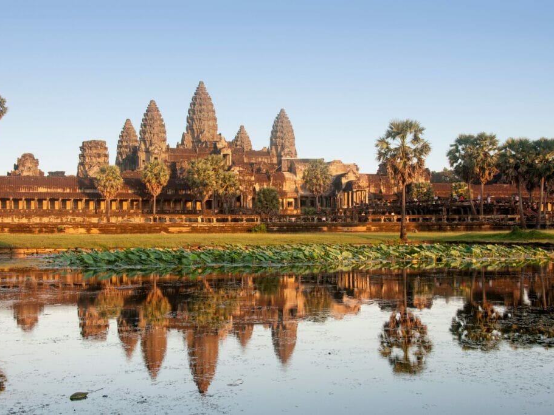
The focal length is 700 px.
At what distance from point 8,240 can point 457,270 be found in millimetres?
28333

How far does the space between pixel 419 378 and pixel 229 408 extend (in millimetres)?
3029

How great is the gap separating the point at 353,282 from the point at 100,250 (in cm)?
1819

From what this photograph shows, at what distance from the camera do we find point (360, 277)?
78.0ft

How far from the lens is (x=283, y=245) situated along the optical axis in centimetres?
3951

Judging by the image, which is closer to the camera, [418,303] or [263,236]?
[418,303]

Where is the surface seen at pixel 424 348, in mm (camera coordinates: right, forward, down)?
(2579, 12298, 2463)

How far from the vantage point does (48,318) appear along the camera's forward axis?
15.5 metres

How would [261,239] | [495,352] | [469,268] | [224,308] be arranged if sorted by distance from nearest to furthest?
[495,352]
[224,308]
[469,268]
[261,239]

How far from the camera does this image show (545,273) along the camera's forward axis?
983 inches

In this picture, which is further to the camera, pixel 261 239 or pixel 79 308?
pixel 261 239

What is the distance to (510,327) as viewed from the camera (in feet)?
46.4

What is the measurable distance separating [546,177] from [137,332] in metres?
52.1

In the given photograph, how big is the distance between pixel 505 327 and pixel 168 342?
670 centimetres

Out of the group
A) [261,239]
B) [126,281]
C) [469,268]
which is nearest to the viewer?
[126,281]

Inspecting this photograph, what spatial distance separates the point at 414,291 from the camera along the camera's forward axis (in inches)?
781

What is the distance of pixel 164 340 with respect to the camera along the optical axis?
13.0 meters

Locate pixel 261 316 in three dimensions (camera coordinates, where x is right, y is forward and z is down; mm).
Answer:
(-351, 15567, 2427)

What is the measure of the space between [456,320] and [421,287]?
5892mm

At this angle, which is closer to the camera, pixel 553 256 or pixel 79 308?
pixel 79 308

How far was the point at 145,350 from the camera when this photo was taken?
1221 cm

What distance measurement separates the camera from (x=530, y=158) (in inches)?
2317

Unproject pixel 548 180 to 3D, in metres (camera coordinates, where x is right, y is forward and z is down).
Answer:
(22.83, 59.48, -2.30)
